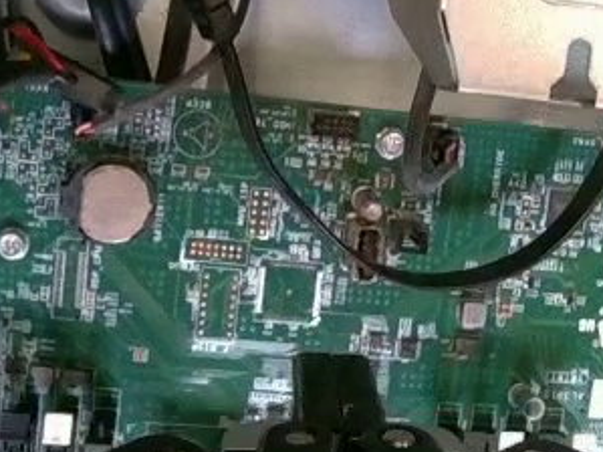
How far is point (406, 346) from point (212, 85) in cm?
8.7

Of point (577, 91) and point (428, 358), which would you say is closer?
point (577, 91)

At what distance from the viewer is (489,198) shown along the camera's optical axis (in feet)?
0.711

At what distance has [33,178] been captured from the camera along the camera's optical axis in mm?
198

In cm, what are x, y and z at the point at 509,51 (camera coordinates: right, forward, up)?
(3.3, 12.5, 2.8)

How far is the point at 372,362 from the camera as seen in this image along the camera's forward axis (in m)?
0.222

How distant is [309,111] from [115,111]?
0.179 feet

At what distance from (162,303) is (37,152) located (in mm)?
50

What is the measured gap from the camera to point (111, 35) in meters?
0.197

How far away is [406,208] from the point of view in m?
0.213

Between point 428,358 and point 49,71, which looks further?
point 428,358

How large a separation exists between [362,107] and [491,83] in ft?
0.269

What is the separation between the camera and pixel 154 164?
202 millimetres

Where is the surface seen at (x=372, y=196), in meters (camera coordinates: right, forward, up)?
(0.018, 0.207, 0.008)

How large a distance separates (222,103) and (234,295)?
0.050 metres

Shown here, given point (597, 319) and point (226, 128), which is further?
point (597, 319)

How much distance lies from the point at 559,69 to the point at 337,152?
3.43 inches

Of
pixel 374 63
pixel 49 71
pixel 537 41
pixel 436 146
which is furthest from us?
pixel 374 63

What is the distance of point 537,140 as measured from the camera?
21.5cm

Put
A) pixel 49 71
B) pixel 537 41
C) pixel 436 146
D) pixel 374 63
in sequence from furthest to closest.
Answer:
pixel 374 63 → pixel 436 146 → pixel 49 71 → pixel 537 41

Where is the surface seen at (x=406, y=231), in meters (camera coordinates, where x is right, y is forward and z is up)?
(0.027, 0.209, -0.001)

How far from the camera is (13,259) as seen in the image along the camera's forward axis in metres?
0.200

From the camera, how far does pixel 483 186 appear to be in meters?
0.216
